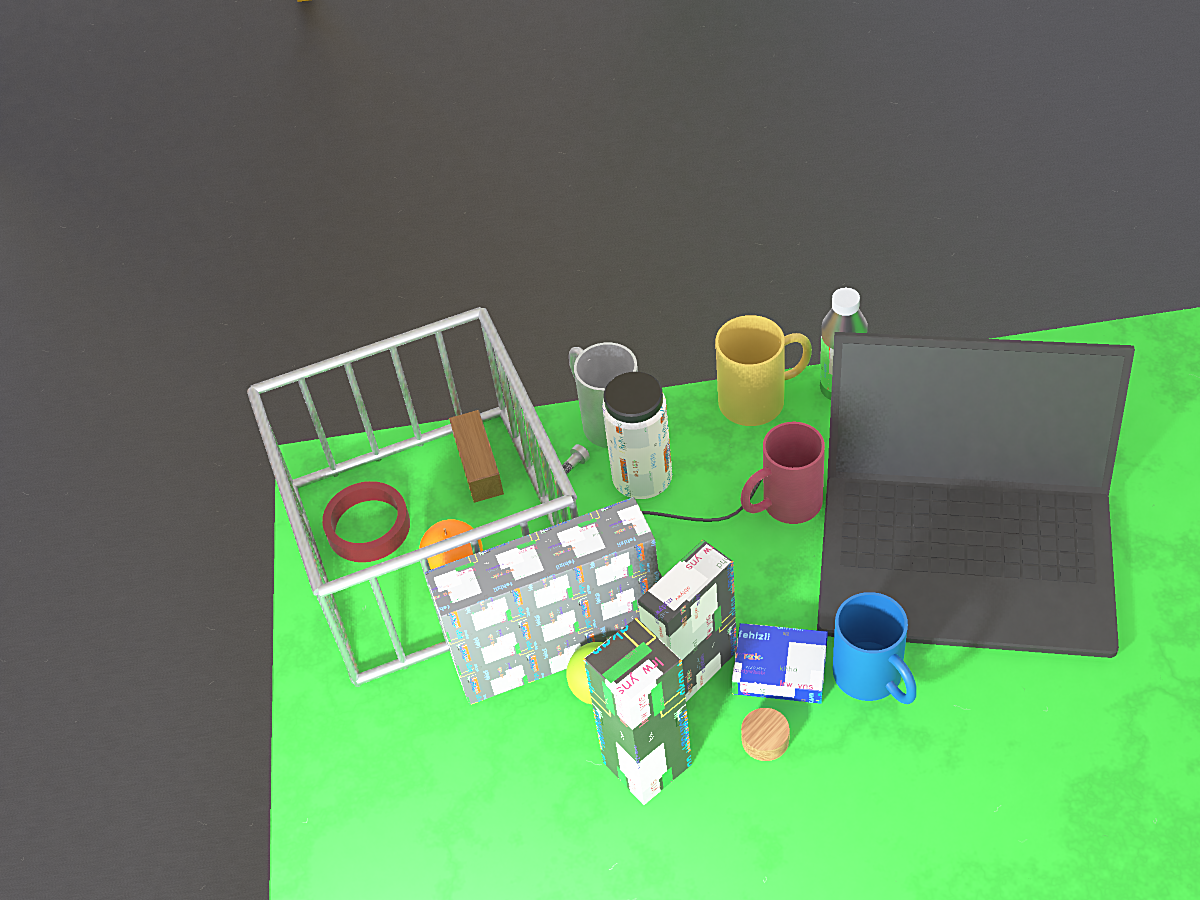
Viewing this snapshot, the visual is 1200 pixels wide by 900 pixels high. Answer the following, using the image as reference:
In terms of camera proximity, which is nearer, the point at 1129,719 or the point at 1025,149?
the point at 1129,719

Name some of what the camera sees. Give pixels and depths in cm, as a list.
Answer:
- box (639, 709): 139.5 cm

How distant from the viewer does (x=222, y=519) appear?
2753 mm

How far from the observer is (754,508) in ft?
5.574

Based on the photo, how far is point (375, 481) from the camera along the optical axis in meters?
1.812

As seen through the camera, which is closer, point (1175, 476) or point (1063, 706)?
point (1063, 706)

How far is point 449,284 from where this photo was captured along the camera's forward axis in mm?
3063

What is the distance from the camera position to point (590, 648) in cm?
158.1

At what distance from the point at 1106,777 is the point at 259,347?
6.403 ft

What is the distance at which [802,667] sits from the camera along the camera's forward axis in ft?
5.188

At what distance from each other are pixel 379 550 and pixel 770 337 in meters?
0.504

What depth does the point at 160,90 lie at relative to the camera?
3525mm

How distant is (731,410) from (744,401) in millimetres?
29

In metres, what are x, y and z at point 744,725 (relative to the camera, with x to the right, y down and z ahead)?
(0.143, 0.274, 1.551)

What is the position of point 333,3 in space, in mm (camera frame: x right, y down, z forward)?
(-626, -1049, 3671)

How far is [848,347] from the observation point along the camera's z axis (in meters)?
1.642

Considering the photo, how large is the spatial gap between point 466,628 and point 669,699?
21.8cm

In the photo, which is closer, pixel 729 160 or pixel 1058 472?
pixel 1058 472
